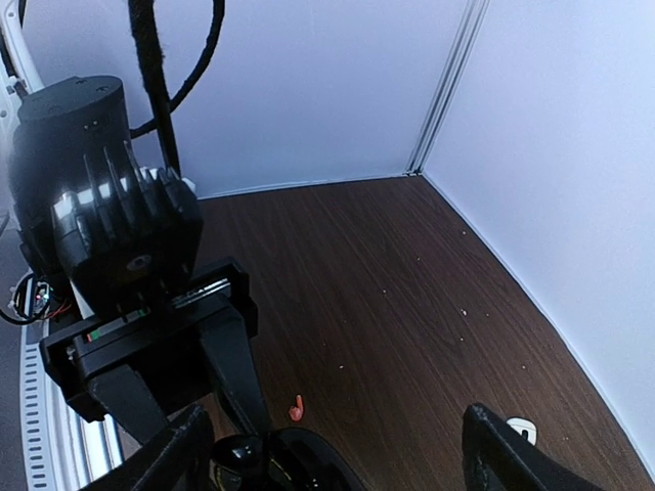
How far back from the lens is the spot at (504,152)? It's roughly 63.7 cm from the lens.
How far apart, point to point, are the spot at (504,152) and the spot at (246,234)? About 52.8 cm.
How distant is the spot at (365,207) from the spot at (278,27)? Estimated: 37.4 cm.
